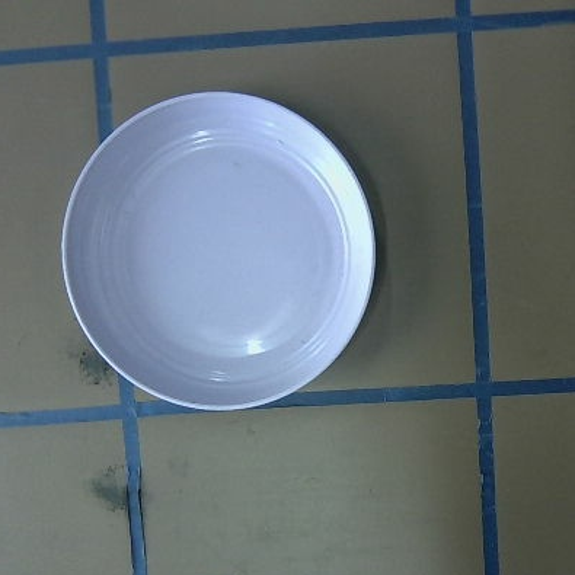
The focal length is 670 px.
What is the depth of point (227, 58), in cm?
44.2
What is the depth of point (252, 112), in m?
0.42
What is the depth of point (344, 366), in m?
0.45
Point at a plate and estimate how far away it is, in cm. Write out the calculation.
Pixel: (217, 240)
Endpoints: (218, 93), (218, 408)
Span in pixels = 408 − 93 = 315 px
True span ≈ 19.7 cm
Depth = focal length × true span ÷ span in pixels = 670 × 19.7 ÷ 315 = 41.9 cm
